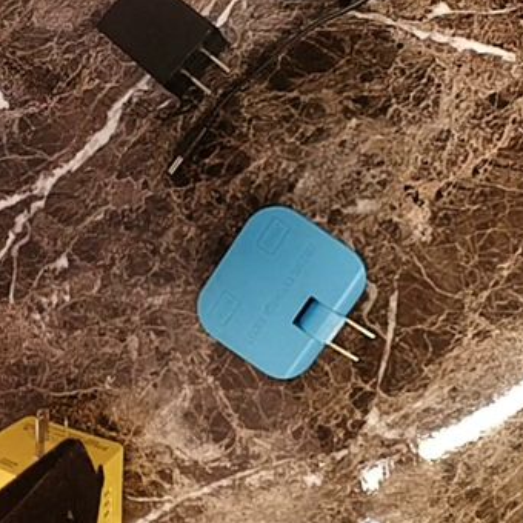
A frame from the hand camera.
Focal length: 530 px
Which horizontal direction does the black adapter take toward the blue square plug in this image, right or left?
right
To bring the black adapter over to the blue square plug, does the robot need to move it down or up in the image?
down
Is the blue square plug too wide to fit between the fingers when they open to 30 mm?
yep
